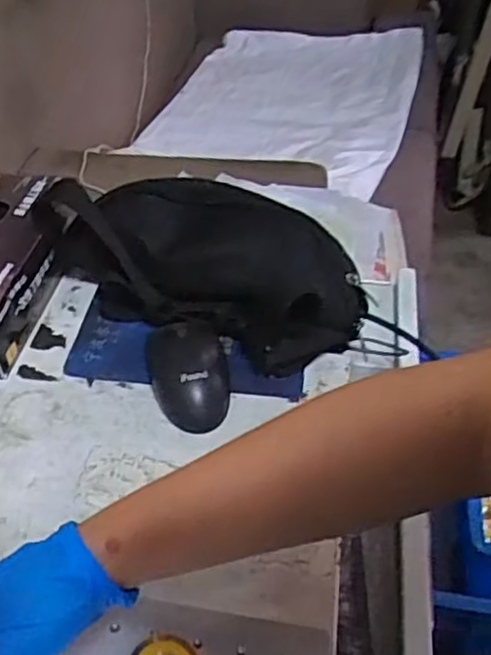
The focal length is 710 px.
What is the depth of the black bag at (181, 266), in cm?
62.4
